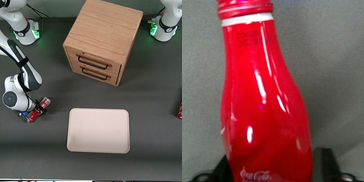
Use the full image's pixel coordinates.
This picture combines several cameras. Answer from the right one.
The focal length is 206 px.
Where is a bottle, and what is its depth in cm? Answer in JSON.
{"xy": [262, 102], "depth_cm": 10.4}
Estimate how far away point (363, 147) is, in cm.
15.9
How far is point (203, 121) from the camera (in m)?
0.147
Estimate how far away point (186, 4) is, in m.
0.127
